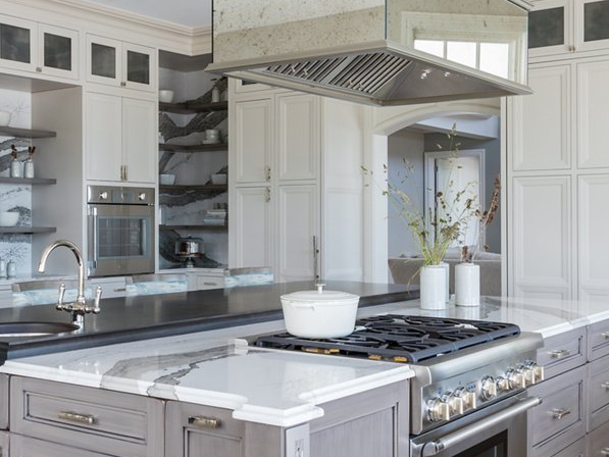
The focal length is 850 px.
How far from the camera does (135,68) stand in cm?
655

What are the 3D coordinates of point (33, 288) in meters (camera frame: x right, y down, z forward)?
(-1.17, 0.26, 3.62)

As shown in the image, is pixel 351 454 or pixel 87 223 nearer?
pixel 351 454

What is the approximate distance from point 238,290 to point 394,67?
4.96ft

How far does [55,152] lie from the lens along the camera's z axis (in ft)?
20.4

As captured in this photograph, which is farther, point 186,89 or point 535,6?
point 186,89

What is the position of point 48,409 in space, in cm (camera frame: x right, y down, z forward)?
(-65, 46, 211)

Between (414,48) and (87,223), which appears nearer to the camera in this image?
(414,48)

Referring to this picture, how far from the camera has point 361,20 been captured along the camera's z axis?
7.98 feet

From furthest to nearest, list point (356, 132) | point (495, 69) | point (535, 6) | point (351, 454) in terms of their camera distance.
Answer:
1. point (356, 132)
2. point (535, 6)
3. point (495, 69)
4. point (351, 454)

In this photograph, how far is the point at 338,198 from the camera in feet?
21.4

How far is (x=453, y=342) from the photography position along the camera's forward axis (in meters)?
2.43

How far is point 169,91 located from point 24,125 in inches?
56.7

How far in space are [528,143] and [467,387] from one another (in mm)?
3320

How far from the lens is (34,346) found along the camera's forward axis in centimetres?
221

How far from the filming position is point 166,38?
6813mm

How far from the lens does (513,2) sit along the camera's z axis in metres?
3.05

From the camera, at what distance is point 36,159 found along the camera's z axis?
6.34 meters

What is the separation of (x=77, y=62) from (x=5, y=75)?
57cm

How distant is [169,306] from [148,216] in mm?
3456

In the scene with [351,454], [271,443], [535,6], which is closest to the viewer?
[271,443]

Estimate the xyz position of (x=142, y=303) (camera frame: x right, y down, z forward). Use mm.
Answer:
(-644, 297, 3337)

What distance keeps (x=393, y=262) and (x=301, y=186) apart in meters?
2.15
